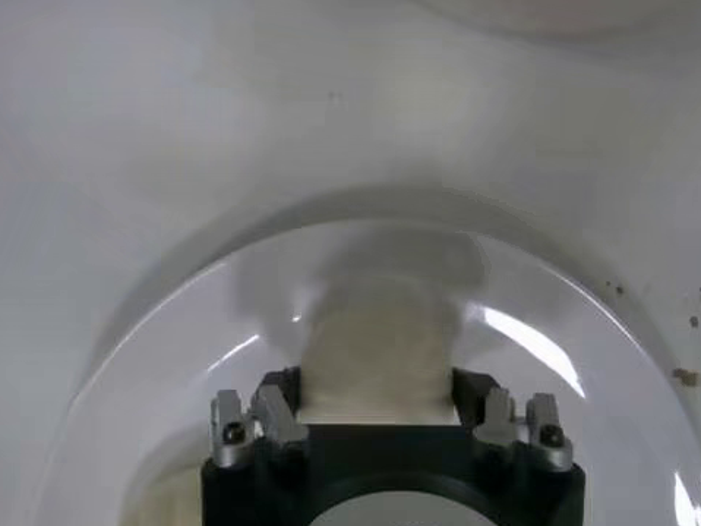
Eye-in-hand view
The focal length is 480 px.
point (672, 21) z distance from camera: 0.258 meters.
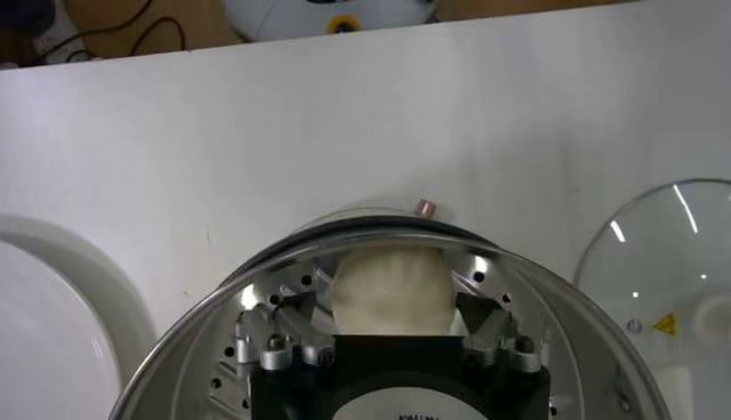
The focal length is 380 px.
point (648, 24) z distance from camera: 0.399 meters.
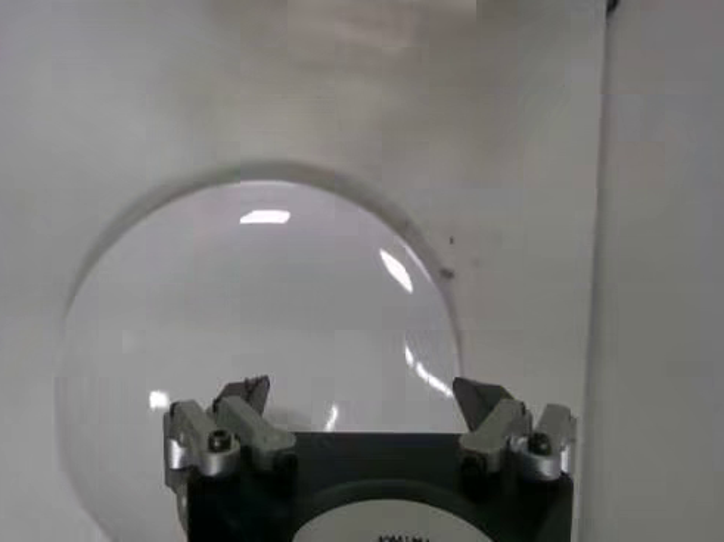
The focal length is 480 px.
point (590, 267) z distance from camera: 0.477 meters.
